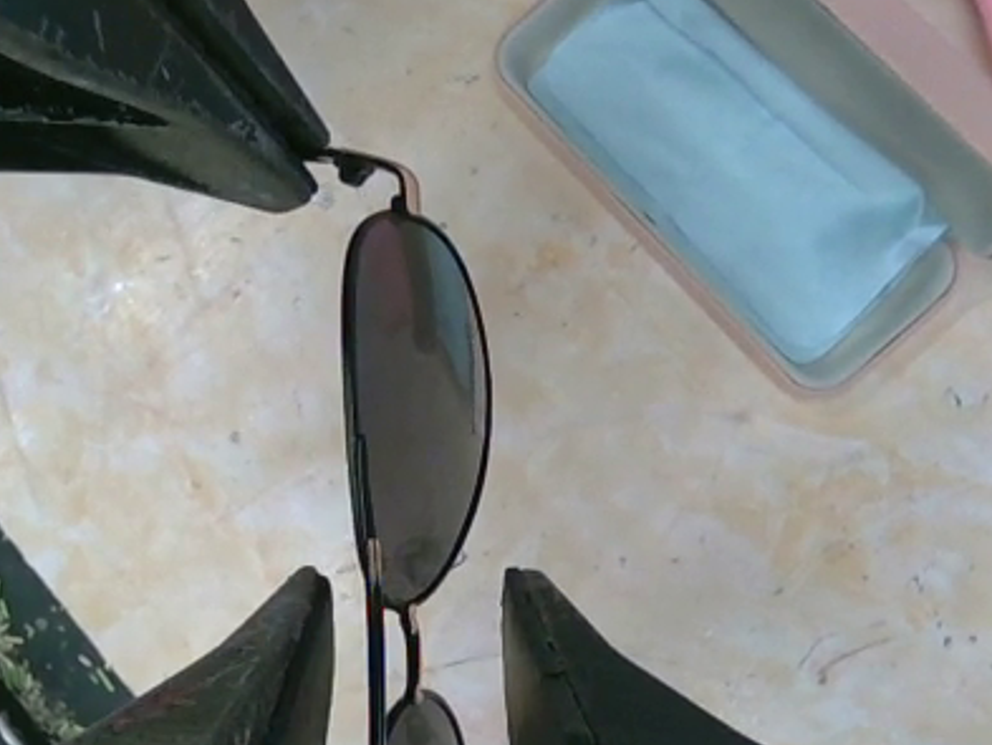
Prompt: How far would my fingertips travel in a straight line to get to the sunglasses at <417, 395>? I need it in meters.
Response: 0.029 m

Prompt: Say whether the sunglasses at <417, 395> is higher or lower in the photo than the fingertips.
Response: higher

